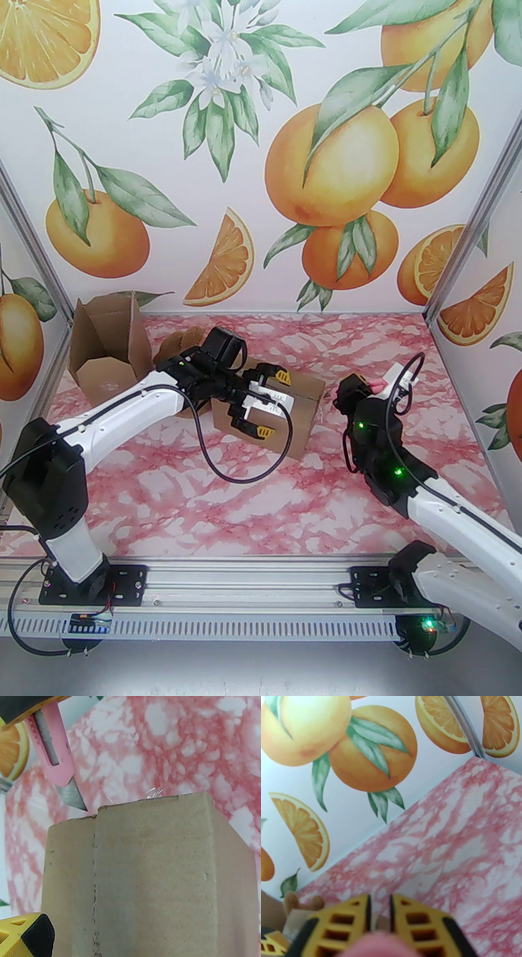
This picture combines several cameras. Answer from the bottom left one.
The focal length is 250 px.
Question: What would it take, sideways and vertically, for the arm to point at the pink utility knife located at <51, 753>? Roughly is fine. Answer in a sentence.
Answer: Centering the claw on the pink utility knife located at <51, 753> means moving it 6 cm to the left and 4 cm up.

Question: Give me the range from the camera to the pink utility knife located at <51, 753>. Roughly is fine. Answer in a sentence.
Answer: The camera is separated from the pink utility knife located at <51, 753> by 15 cm.

